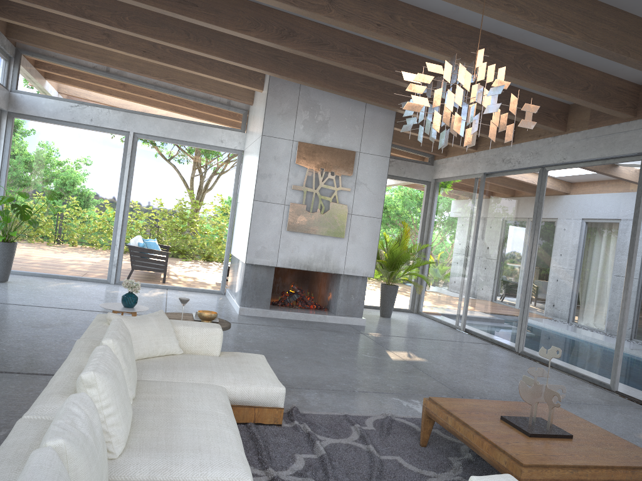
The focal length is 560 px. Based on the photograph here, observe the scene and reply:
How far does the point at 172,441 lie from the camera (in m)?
2.57

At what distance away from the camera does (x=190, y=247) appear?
1011cm

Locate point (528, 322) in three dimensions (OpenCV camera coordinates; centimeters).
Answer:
(298, 118, 798)

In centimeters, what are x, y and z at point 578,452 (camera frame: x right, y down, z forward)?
(142, 117, 306)

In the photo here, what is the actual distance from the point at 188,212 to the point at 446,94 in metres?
7.59

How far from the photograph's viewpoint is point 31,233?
942 centimetres

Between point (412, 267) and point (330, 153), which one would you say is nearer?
point (330, 153)

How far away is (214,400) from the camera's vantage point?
128 inches

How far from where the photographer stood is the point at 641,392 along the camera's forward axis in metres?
6.53

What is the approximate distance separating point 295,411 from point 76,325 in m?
3.26

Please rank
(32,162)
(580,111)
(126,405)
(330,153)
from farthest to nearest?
(32,162) → (330,153) → (580,111) → (126,405)

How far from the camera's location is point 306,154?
8343 millimetres

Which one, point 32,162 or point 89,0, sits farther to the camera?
point 32,162

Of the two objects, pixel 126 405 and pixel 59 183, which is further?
pixel 59 183

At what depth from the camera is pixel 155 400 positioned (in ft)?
10.1

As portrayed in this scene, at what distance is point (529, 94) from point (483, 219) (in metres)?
2.69

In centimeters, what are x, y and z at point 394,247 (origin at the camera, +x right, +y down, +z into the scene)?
(132, 12, 1004)

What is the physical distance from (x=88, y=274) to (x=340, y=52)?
235 inches

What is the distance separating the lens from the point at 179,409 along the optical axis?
9.84 ft

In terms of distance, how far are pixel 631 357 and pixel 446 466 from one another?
7621 millimetres

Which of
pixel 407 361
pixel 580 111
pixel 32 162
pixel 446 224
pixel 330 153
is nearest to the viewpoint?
pixel 407 361

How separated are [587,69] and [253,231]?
4.79 meters

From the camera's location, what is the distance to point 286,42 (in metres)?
6.44
